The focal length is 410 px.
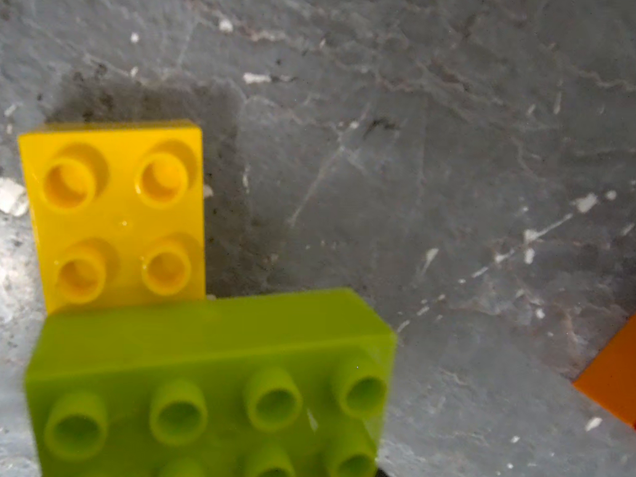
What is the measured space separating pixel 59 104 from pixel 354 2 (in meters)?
0.062

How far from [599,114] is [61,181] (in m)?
0.127

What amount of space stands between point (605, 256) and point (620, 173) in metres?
0.023

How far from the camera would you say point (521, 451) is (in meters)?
0.162

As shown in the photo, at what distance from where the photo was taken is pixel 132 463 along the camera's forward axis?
65 mm

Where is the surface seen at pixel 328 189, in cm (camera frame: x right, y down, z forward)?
(0.1, -1.1, 10.1)

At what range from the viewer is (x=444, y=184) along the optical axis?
113 millimetres

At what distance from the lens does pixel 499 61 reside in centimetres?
10.7

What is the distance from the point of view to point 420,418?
13.9cm

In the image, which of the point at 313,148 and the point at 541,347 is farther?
the point at 541,347

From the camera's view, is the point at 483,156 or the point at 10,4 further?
the point at 483,156

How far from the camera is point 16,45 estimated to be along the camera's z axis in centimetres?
6.6

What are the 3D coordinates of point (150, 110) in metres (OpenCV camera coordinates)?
(-0.034, -0.024, 0.079)

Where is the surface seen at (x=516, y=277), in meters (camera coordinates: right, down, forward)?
(0.053, 0.011, 0.132)

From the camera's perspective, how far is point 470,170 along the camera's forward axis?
114mm

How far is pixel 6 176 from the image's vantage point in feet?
0.236

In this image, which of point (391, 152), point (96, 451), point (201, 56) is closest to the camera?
point (96, 451)

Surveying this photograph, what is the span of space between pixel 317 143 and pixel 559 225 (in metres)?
0.075

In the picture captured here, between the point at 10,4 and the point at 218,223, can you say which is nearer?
the point at 10,4

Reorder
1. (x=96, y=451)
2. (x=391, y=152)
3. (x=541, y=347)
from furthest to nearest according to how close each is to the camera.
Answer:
(x=541, y=347), (x=391, y=152), (x=96, y=451)

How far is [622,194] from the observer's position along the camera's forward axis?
0.445ft

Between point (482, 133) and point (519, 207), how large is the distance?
24 mm

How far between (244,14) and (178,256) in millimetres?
46
